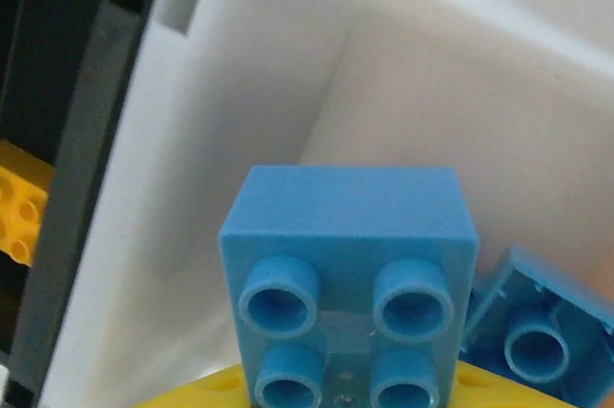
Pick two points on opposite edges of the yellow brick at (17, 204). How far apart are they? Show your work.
Physical size ≈ 4.5 cm
Endpoints: (17, 147), (17, 262)
Apparent size = 262 - 147 = 115 px
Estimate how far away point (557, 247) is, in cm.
13.5
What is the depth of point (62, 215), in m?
0.082
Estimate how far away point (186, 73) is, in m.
0.072
